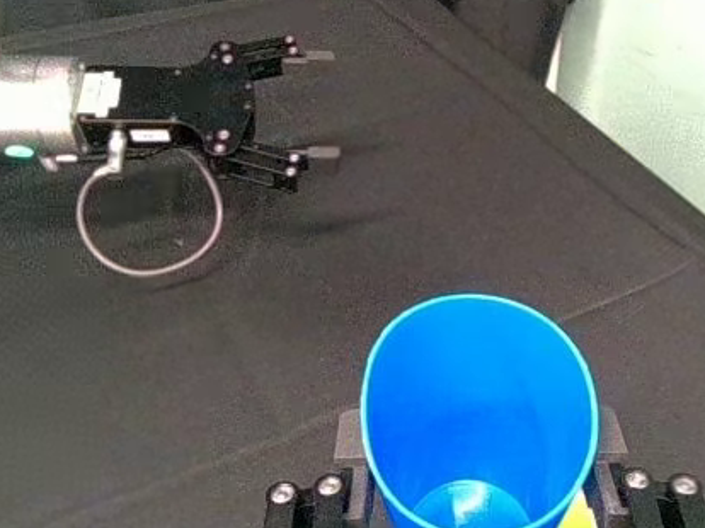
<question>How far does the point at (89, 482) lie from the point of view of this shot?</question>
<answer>0.354 m</answer>
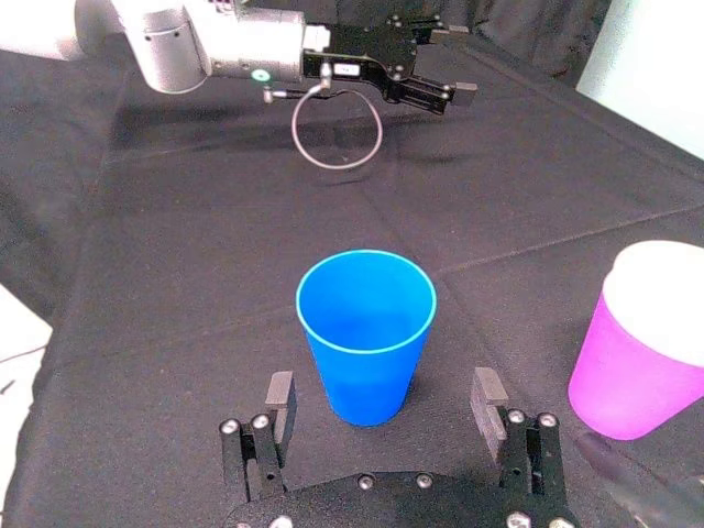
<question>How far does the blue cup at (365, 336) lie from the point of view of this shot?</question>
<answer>0.254 m</answer>
